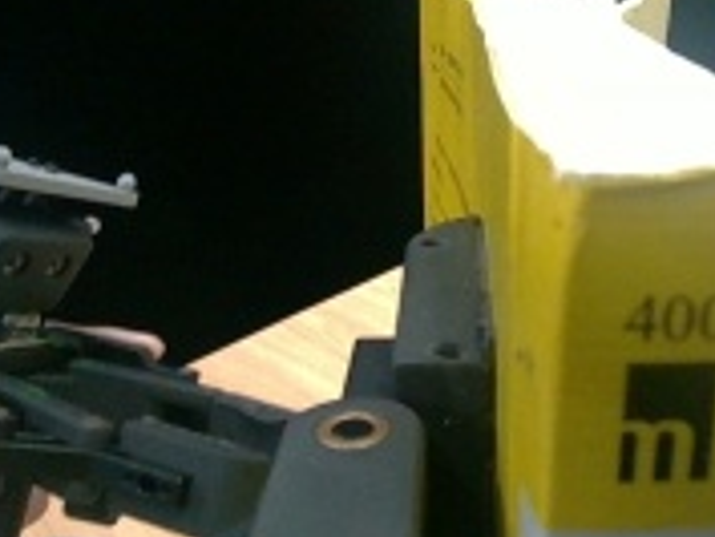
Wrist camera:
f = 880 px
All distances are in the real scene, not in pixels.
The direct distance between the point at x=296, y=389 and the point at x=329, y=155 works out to 0.99 m.
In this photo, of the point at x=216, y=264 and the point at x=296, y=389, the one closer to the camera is the point at x=296, y=389.
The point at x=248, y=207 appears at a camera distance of 1.45 m.
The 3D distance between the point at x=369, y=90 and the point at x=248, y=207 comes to 0.30 m.
